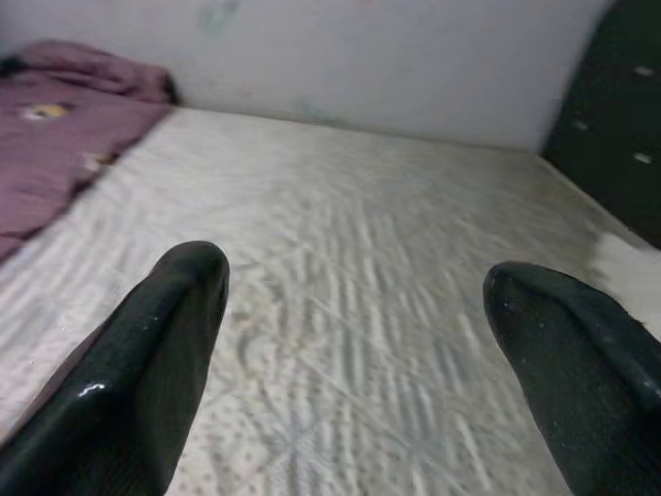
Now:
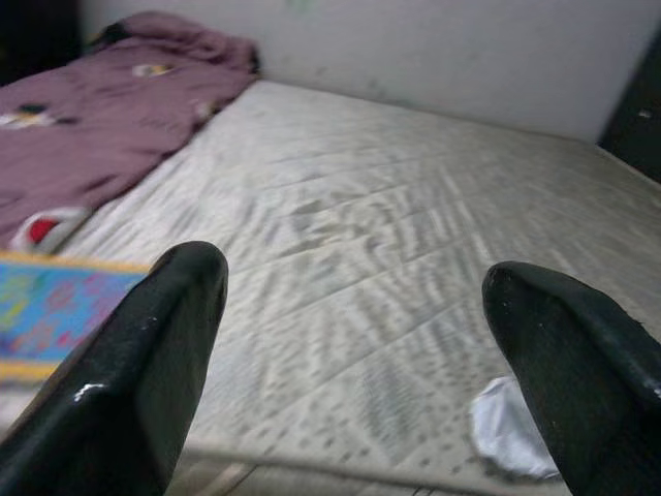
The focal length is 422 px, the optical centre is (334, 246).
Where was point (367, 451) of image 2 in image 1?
out of view
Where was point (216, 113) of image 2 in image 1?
[112, 162]
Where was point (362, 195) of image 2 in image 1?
[253, 263]
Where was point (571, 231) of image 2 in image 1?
hidden
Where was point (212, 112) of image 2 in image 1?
[105, 162]
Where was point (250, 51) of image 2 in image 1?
[162, 80]
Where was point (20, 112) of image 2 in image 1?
out of view
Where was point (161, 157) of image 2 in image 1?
[24, 237]
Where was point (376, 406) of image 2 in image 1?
out of view
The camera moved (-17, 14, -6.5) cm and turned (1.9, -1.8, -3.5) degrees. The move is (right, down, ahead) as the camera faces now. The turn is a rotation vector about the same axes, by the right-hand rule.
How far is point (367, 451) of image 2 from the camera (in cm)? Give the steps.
Match in image 1: out of view, so can't triangulate
Estimated depth ≈ 35.8 cm
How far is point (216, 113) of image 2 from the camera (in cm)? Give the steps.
Match in image 1: (112, 162)
Lens distortion: small
Without the rotation = (112, 162) rotated by (-1.9, 1.8, 3.5) degrees = (135, 165)
Shift in x = 135 − 216 = -81 px
Pixels from centre = 135 − 334 = -199 px
Depth = (focal length × move right − pixels from centre × move ahead) / shift = (422 × (-17) − (-199) × (-6.5)) / (-81) = (-7174 − 1293.5) / (-81) = -8467.5 / (-81) = 104.5 cm
